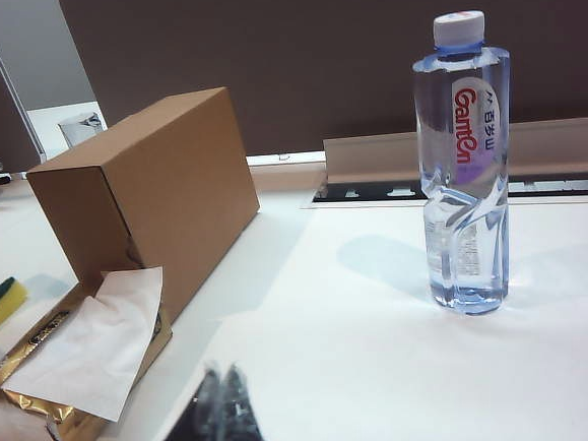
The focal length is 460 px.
To be level with the tissue pack near (x=61, y=361), the gripper must still advance 16.9 centimetres.
Taken left-right from the claw, the bottle near (x=465, y=167) is located 14.3 centimetres right.
